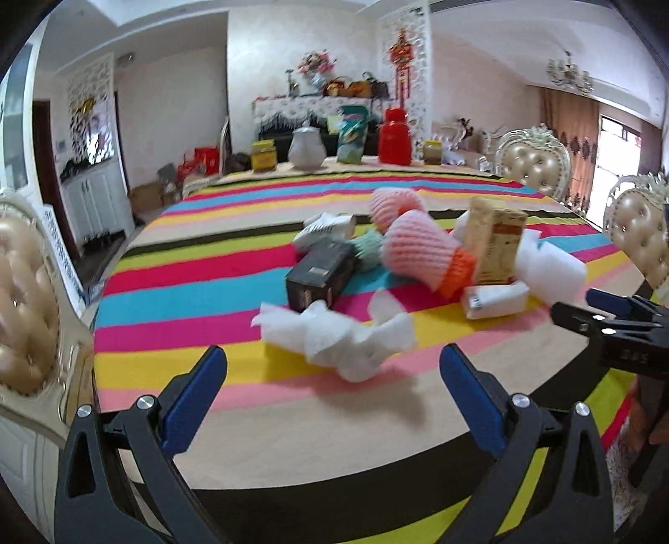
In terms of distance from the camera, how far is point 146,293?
10.58 inches

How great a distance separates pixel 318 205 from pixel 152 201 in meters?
3.816

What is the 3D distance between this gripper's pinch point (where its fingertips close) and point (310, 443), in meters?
0.075

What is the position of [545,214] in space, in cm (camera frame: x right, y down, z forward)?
(61.9, -17.8, 55.2)

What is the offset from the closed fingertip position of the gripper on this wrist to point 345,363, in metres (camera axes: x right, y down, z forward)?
(0.007, 0.023, 0.033)

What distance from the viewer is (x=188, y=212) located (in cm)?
52.4

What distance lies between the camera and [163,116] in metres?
2.546

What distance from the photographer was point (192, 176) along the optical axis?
252.8 centimetres

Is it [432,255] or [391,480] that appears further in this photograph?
[432,255]

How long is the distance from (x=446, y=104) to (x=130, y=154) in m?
4.811

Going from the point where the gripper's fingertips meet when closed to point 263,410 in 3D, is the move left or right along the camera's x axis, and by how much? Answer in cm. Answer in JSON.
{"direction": "left", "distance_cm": 5.0}

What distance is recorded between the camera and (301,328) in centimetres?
18.1

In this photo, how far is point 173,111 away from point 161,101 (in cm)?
30.0

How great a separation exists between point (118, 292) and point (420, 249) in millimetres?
396

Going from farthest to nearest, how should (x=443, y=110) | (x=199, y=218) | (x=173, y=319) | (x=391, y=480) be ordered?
(x=443, y=110) → (x=199, y=218) → (x=173, y=319) → (x=391, y=480)

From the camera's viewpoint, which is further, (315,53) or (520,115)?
(520,115)

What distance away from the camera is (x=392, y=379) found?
0.182 metres

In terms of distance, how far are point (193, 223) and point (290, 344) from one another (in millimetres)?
410

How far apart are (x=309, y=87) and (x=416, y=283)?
287.8 cm

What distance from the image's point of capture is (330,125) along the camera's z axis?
230.3cm

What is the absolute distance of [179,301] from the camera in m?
0.259

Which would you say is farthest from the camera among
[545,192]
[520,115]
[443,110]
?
[520,115]

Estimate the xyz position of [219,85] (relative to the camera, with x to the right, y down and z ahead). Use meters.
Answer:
(-1.577, -2.602, 2.568)

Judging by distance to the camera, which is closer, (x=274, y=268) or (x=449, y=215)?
(x=274, y=268)

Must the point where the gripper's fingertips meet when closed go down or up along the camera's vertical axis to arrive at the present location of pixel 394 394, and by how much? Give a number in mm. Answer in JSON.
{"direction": "down", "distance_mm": 52}

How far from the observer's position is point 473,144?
334.0 cm

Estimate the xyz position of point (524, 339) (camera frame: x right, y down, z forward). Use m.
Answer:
(0.192, 0.064, 0.202)
